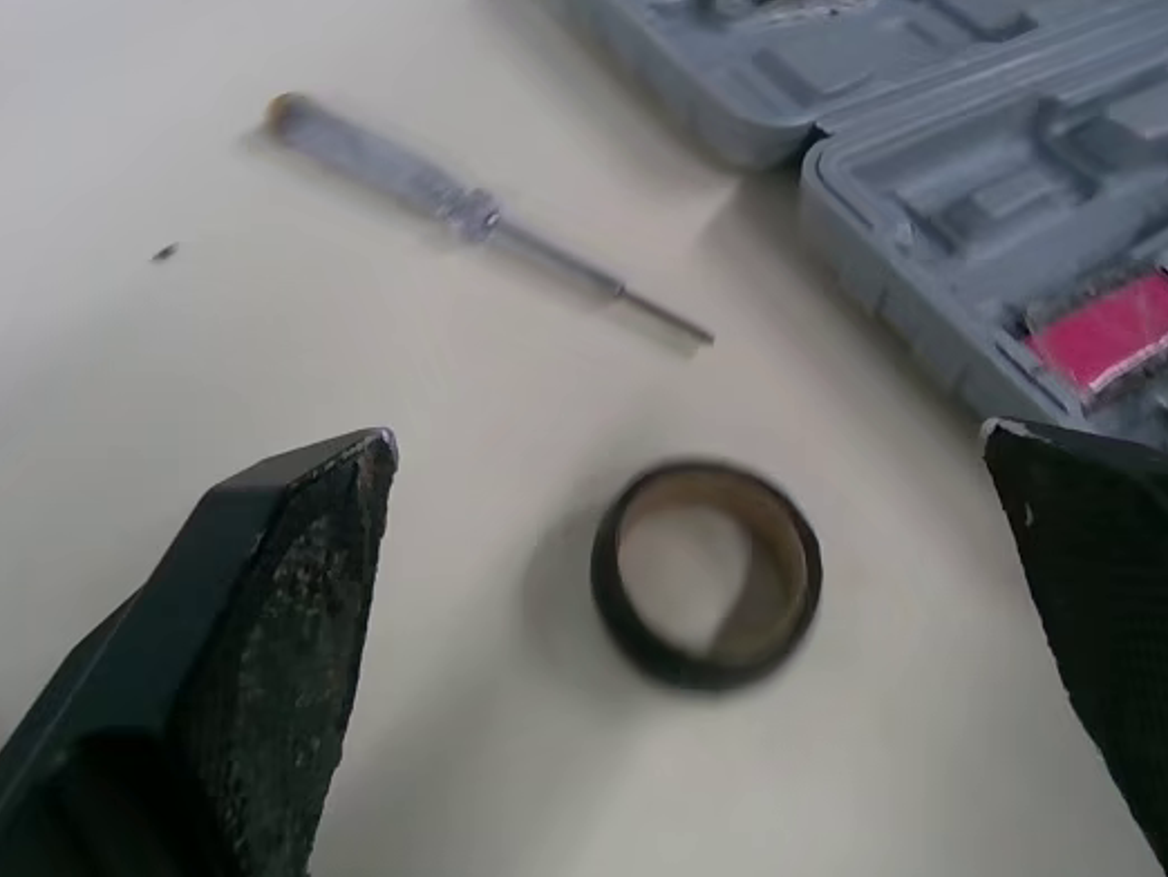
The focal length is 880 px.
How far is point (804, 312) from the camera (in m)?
0.189
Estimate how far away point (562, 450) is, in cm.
16.5
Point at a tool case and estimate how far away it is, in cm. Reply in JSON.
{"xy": [1052, 137], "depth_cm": 22.7}
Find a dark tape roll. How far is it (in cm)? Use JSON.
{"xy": [755, 645], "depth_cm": 14.2}
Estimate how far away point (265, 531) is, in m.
0.068
